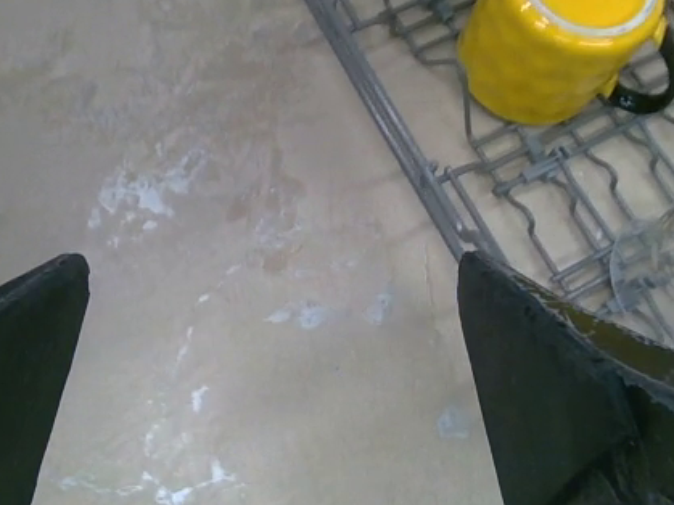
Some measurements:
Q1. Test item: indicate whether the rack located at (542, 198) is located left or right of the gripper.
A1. right

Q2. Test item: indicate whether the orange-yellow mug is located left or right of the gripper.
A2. right

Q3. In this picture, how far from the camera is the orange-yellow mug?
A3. 0.302 m

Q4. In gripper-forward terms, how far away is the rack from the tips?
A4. 0.149 m

